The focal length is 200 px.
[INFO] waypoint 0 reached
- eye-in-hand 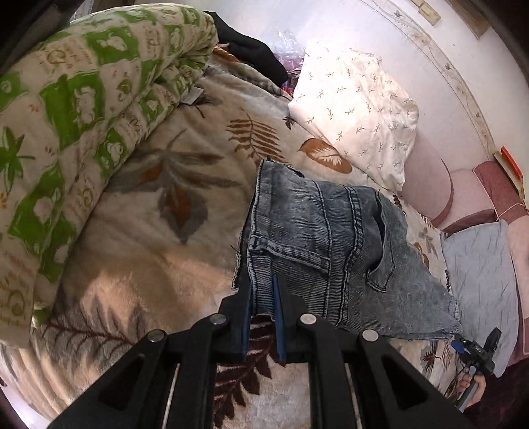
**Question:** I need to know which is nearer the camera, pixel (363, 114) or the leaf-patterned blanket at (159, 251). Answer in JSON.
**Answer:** {"result": "leaf-patterned blanket at (159, 251)"}

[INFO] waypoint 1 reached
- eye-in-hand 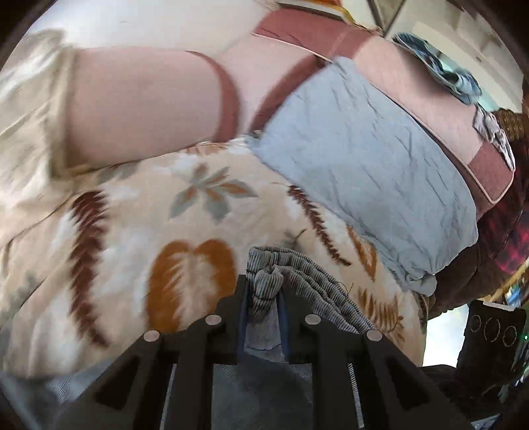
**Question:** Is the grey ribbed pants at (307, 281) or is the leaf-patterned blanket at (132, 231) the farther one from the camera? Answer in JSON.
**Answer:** {"result": "leaf-patterned blanket"}

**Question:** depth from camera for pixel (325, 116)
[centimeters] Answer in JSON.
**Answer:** {"result_cm": 41.2}

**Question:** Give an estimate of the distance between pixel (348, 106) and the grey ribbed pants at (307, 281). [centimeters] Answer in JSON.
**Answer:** {"result_cm": 44.6}

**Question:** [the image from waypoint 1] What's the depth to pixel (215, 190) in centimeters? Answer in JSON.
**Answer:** {"result_cm": 33.2}

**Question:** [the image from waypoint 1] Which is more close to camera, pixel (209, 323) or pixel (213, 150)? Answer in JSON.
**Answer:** {"result": "pixel (209, 323)"}

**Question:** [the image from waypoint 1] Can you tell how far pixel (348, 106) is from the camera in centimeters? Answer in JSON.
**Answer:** {"result_cm": 38.5}

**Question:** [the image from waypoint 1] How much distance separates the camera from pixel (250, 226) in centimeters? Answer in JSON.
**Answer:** {"result_cm": 30.5}

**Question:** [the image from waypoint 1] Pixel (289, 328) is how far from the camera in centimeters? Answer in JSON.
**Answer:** {"result_cm": 7.4}

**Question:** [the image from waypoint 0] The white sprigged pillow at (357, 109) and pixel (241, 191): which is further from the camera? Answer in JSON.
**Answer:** {"result": "white sprigged pillow at (357, 109)"}

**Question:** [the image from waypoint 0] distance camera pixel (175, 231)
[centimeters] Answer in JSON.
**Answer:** {"result_cm": 17.2}

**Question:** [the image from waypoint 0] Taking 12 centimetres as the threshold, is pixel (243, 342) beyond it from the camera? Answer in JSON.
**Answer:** {"result": false}

